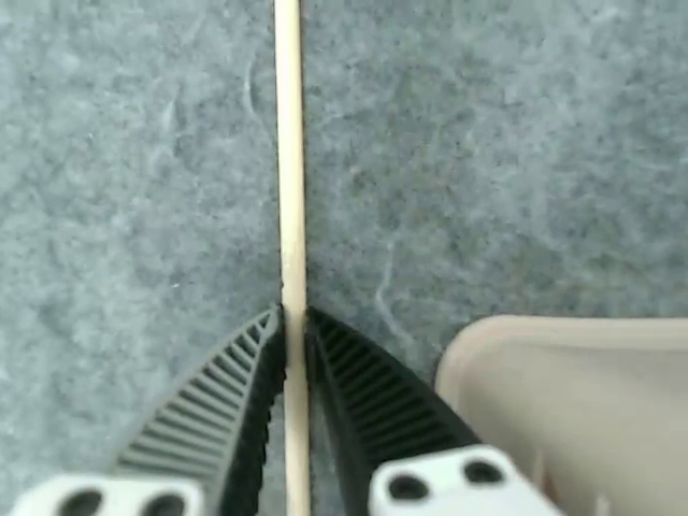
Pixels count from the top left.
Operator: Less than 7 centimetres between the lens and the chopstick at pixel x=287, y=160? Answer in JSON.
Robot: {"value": false}
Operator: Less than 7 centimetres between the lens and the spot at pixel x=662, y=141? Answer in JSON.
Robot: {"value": false}
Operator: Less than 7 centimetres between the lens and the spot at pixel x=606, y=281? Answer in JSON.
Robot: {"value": false}
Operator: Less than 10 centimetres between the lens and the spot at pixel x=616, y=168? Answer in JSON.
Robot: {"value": false}
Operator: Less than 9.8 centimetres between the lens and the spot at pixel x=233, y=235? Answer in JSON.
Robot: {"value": false}
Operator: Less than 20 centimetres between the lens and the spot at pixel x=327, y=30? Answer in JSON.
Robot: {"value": true}
